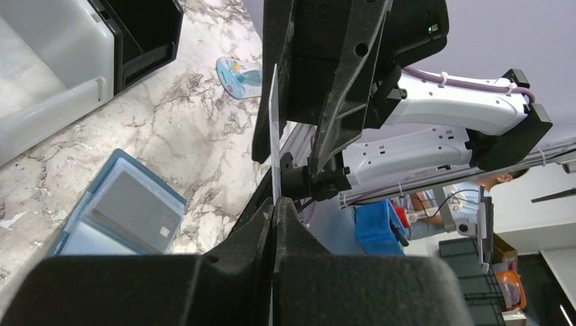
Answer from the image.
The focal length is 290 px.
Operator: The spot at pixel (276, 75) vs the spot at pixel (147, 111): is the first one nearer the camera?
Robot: yes
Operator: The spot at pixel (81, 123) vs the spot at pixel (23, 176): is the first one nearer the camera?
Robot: no
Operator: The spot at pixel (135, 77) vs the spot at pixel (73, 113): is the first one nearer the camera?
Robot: no
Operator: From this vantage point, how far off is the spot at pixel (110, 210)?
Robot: 27.3 cm.
